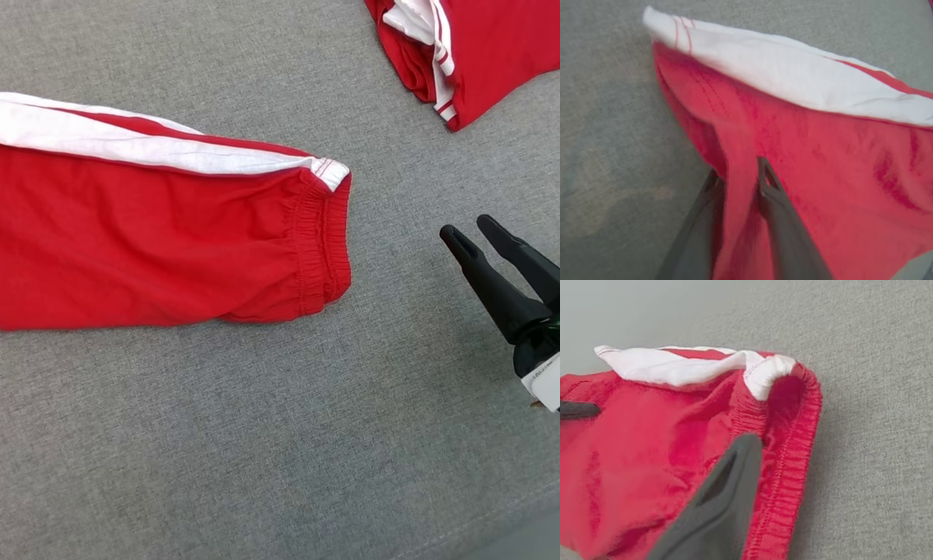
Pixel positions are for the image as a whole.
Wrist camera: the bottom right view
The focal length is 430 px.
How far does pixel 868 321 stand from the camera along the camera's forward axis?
0.766 ft

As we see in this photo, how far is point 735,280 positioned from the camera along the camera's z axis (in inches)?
28.00

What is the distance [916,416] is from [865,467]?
3.1cm

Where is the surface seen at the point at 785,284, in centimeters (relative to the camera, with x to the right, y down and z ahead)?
(3.0, -10.8, 33.8)

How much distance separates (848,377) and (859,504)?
0.073 meters

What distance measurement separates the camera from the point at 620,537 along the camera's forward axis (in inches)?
9.38

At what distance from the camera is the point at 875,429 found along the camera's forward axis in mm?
185

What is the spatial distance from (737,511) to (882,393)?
12.9 cm

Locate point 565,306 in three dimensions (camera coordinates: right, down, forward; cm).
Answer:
(-32.8, -21.1, 85.4)

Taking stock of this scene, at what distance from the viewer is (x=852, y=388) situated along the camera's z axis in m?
0.210

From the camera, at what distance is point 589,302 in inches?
32.92

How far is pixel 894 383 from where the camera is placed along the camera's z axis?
193 millimetres

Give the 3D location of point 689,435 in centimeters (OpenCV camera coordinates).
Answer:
(-2.9, 0.8, 24.5)

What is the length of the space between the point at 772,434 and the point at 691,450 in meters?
0.064

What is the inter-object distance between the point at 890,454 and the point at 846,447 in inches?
0.93

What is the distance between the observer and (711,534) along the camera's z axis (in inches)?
3.10

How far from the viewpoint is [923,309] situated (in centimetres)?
20.8
